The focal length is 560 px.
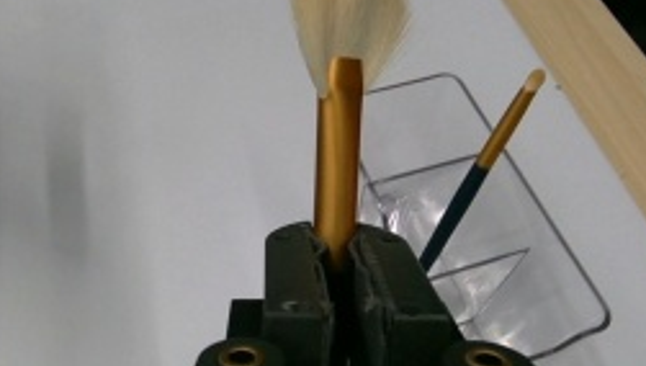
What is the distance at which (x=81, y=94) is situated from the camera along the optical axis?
377 mm

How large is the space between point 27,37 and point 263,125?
0.193 m

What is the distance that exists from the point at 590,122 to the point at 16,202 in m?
0.400

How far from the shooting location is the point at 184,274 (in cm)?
30.8

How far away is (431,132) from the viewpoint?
0.271m

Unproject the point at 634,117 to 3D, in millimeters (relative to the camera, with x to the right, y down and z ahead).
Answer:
(229, -47, 437)

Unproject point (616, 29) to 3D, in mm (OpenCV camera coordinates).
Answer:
(238, -124, 488)

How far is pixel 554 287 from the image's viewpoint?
9.01 inches

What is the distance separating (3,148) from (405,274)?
1.126 ft

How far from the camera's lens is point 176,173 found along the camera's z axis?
1.137 ft

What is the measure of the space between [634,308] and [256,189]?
0.739 feet

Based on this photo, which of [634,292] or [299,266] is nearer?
[299,266]

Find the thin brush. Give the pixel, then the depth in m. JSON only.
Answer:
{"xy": [477, 176], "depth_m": 0.245}

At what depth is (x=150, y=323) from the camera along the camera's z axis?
290 mm

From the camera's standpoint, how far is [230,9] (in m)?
0.435

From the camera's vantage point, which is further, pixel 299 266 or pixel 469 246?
pixel 469 246

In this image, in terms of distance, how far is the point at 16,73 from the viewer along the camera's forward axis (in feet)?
1.255

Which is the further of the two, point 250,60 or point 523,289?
point 250,60
